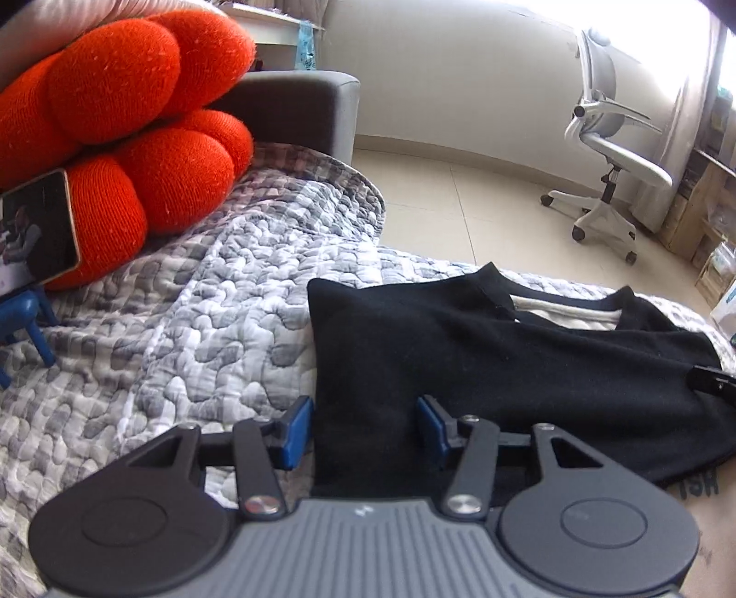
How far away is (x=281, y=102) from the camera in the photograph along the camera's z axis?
38.9 centimetres

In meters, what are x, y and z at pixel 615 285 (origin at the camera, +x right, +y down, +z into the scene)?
(0.980, -0.151, 1.065)

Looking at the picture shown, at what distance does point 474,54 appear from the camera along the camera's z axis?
1330mm

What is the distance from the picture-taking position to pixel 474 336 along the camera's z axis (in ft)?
0.625

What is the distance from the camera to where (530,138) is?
1597 millimetres

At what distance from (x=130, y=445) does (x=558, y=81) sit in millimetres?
2193

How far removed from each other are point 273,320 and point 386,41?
73.88 inches

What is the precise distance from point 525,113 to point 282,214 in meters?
1.869

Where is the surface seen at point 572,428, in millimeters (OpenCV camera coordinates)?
(111, 55, 152)

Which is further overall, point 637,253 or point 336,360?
point 637,253

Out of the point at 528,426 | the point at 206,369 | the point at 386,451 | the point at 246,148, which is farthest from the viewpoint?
the point at 246,148

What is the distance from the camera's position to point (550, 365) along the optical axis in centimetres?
18.1

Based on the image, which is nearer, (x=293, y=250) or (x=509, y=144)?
(x=293, y=250)

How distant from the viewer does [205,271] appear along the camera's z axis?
0.245 meters

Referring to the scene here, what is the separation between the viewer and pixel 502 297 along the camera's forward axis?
22.6cm

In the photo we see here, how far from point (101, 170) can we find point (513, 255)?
1.184 metres

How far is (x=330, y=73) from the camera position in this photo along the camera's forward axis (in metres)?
0.413

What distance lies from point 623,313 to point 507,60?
6.082ft

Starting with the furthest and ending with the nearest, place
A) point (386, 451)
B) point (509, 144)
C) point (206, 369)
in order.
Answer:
point (509, 144), point (206, 369), point (386, 451)

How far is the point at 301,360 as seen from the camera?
18.1 centimetres

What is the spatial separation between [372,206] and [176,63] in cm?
33.5

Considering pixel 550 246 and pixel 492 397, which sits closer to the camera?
pixel 492 397

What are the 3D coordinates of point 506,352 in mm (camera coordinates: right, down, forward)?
(83, 16, 186)
